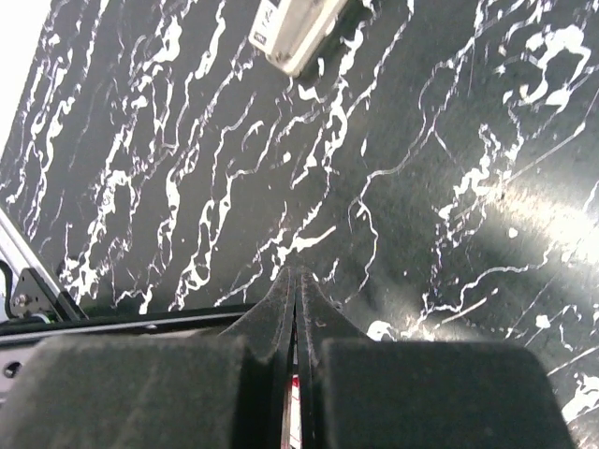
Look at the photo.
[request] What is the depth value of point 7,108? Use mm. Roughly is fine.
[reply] 492 millimetres
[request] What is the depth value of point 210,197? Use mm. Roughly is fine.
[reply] 308 millimetres
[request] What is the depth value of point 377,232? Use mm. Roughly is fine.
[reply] 237 millimetres
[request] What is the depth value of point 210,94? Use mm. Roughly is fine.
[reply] 312 millimetres
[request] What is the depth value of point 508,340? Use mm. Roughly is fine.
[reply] 200 millimetres
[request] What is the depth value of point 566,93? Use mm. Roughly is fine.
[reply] 189 millimetres
